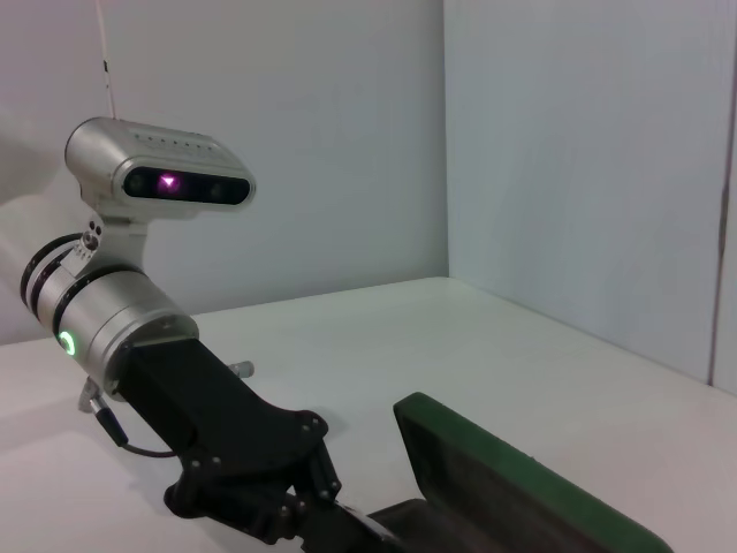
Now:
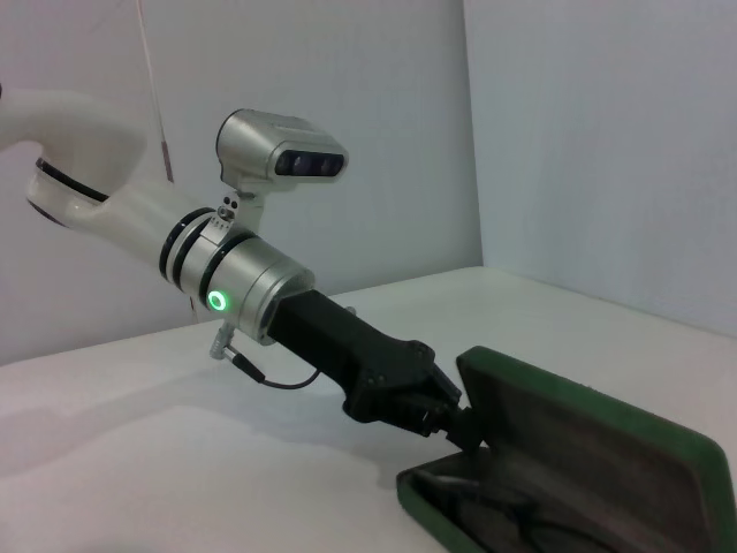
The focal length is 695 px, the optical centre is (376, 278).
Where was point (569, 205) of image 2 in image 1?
[538, 225]
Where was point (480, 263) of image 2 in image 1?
[445, 273]
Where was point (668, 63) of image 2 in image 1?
[648, 88]
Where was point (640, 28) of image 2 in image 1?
[622, 48]
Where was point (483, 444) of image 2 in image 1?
[420, 496]
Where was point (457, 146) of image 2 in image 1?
[428, 153]
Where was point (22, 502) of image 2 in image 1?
out of view
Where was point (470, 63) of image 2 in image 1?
[446, 68]
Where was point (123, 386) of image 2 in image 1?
[50, 395]
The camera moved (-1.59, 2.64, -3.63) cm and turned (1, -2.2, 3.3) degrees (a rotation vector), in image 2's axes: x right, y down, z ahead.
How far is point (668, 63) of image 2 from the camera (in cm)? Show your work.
In image 1: (648, 88)
Lens distortion: small
Without the rotation = (648, 88) rotated by (-1, 2.2, -3.3) degrees = (667, 82)
Shift in y = 82 - 63 = 19 px
Pixels from centre = 82 - 278 = -196 px
Depth = (focal length * move down - pixels from centre * move ahead) / shift = (695 * 2.64 - (-196) * (-3.63)) / 19 = (1834.8 - 711.48) / 19 = 1123.32 / 19 = 59.1 cm
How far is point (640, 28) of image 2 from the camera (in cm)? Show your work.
In image 1: (622, 48)
Lens distortion: small
Without the rotation = (622, 48) rotated by (-1, 2.2, -3.3) degrees = (637, 44)
Shift in y = 44 - 28 = 16 px
Pixels from centre = 44 - 278 = -234 px
Depth = (focal length * move down - pixels from centre * move ahead) / shift = (695 * 2.64 - (-234) * (-3.63)) / 16 = (1834.8 - 849.42) / 16 = 985.38 / 16 = 61.6 cm
